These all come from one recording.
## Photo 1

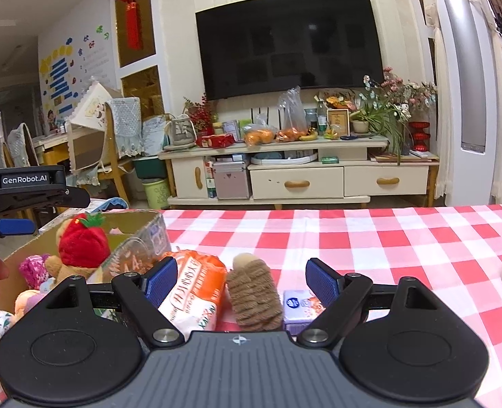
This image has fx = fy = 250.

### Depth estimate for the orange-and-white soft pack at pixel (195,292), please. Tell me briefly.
It's roughly 22.6 cm from the lens.

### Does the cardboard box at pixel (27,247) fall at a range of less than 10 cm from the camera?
Nope

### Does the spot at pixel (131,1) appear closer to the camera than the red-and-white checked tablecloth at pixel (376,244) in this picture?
Nope

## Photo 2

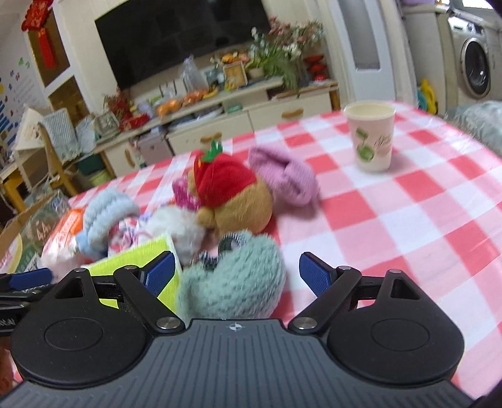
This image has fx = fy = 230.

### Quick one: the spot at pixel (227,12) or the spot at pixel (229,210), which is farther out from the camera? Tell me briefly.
The spot at pixel (227,12) is further away.

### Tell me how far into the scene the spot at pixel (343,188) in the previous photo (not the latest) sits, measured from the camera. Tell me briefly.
I'd estimate 127.6 cm.

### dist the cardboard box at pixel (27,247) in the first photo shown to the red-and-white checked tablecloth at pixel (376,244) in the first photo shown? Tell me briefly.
Estimated: 52.3 cm.

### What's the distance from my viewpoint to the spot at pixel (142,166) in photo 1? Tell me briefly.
Maybe 160.6 cm.

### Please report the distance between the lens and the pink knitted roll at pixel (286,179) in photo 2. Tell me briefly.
It's roughly 22.2 cm from the lens.

